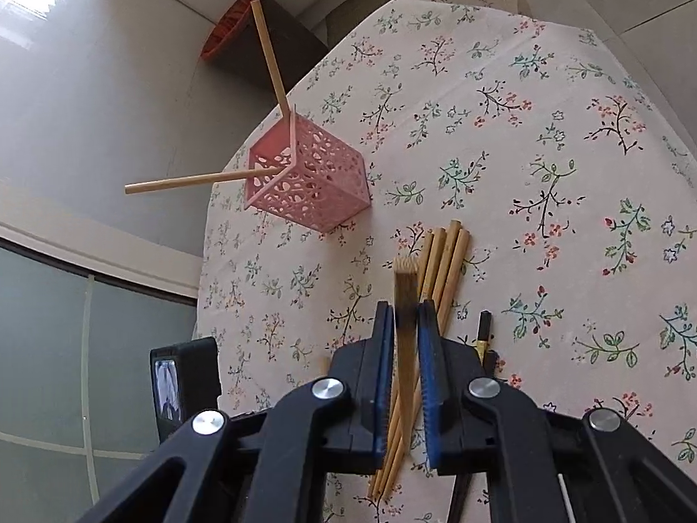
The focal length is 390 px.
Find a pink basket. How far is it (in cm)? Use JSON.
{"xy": [320, 189], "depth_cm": 34.0}
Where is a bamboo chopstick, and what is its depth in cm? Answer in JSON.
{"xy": [250, 172], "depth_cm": 34.3}
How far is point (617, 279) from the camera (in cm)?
22.5
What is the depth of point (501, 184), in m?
0.300
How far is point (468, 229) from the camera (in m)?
0.306
